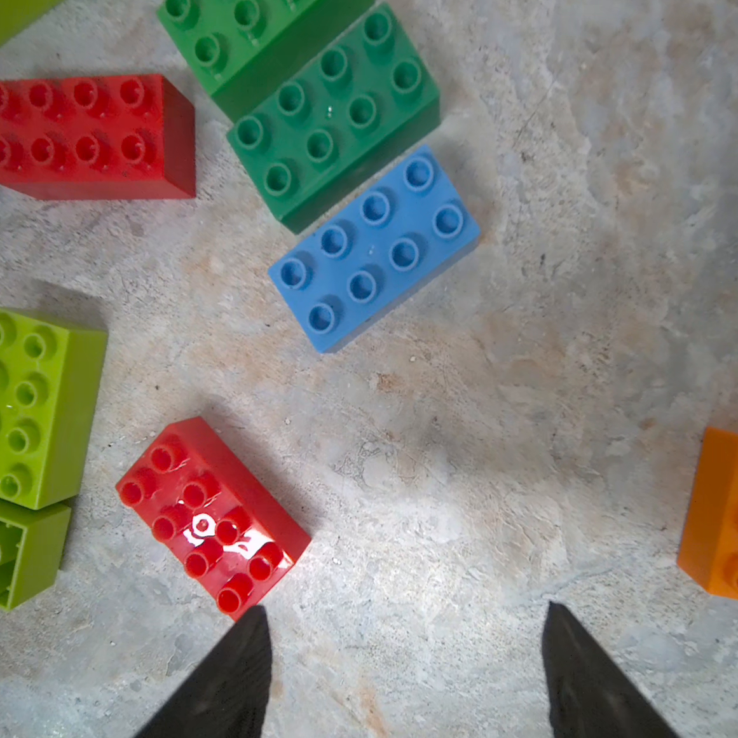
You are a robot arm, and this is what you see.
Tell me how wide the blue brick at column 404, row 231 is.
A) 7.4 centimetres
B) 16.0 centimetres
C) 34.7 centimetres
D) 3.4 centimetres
D
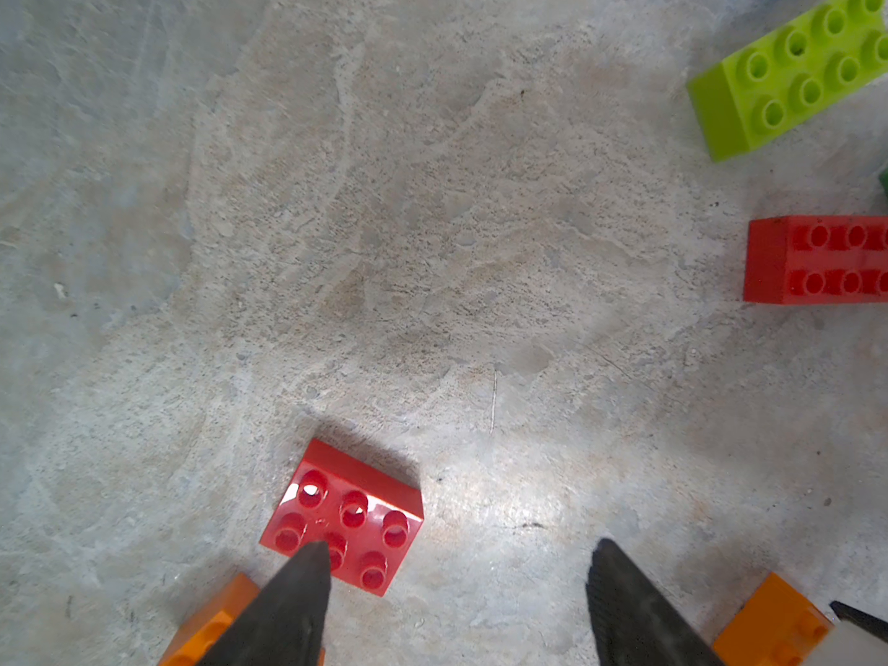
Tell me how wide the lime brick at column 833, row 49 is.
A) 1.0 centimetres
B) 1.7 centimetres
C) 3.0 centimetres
C
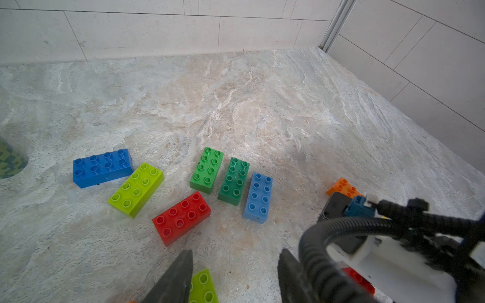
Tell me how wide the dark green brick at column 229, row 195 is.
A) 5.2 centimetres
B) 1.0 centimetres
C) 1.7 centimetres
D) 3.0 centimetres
D
